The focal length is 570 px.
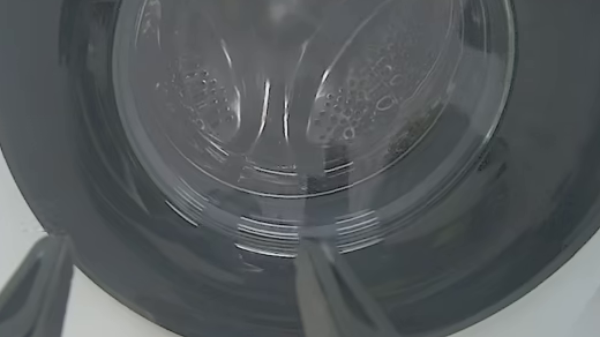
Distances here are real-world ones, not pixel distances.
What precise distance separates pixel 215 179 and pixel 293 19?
15.9 cm

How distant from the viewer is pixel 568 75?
0.429 m

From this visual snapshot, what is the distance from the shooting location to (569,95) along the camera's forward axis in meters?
0.434

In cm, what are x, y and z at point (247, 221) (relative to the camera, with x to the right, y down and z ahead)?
(-4.9, 5.0, 53.2)

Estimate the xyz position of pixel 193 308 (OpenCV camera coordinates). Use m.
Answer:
(-0.096, 0.128, 0.505)

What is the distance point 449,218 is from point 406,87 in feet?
0.370

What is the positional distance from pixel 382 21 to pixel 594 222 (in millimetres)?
220

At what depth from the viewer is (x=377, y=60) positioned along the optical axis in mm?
471

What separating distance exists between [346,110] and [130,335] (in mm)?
314

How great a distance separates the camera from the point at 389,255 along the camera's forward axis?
0.510 m

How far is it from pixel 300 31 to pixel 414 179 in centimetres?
15.9

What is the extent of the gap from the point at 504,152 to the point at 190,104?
25.2cm

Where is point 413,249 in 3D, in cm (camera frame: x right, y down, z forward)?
(9.5, 7.0, 50.3)

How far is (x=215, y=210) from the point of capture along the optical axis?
1.724 ft

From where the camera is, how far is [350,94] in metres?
0.489

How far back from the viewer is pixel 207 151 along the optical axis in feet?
1.673

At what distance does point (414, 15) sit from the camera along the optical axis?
445mm

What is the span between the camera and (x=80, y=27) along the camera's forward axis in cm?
42.4
